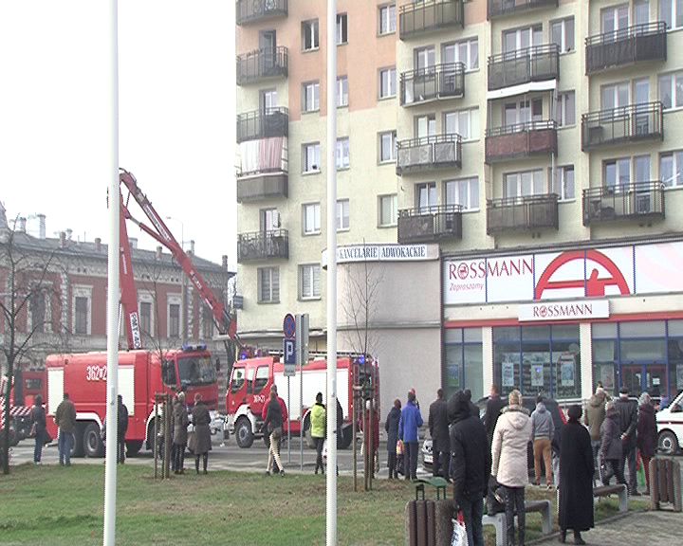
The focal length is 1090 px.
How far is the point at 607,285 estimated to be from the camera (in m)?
40.5

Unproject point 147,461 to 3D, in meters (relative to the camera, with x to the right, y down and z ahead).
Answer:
(-5.62, 5.46, 31.45)

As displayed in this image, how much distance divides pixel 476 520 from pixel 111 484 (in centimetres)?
401

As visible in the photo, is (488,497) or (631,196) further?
(631,196)

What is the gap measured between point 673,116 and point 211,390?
1979 cm

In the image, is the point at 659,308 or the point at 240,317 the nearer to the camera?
the point at 659,308

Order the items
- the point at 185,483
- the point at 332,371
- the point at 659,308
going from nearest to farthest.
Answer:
the point at 332,371
the point at 185,483
the point at 659,308

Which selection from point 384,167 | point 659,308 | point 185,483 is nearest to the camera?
point 185,483

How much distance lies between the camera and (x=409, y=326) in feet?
148

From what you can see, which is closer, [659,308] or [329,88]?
[329,88]

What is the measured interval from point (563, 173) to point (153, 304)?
4342 cm

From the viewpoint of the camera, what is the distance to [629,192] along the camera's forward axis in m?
40.2

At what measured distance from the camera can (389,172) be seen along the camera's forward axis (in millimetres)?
48719

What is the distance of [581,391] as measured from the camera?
134ft

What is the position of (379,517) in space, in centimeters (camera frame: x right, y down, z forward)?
(57, 360, 1600)

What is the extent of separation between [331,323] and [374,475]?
10768mm

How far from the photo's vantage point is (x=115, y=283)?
449 inches

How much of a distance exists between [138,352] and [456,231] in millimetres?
15908

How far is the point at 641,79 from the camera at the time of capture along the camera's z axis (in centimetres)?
4122

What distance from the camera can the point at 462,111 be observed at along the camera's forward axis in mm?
45906

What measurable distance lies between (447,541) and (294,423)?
80.8ft

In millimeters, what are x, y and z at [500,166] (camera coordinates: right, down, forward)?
(6497, -4364, 44375)

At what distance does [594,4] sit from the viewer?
139ft
